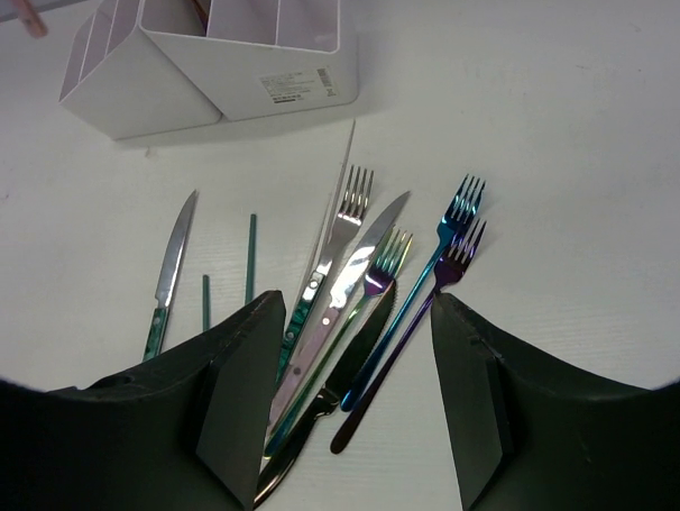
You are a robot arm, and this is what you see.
[request] Suppose a calibration error shifted a marker from the blue fork seen at (455, 224) to the green handle seen at (158, 326). In which direction is the shift, left or right?
[reply] Left
[request] Scanning the photo from top to bottom, which of the green handle seen at (158, 326) or the blue fork seen at (455, 224) would you reach first?
[reply] The blue fork
[request] If the aim is to nudge the blue fork seen at (455, 224) so it ends up nearer the pink handle seen at (305, 354), should the gripper contact the blue fork seen at (455, 224) on its right or left side from the camera's perspective?
[reply] Right
[request] If a scanner read this picture from top to bottom, which of the pink handle seen at (305, 354) or the blue fork seen at (455, 224) would get scanned first?
[reply] The blue fork
[request] Scanning the photo from top to bottom, which of the iridescent fork seen at (455, 261) or the pink handle seen at (305, 354) would you reach last?
[reply] The pink handle
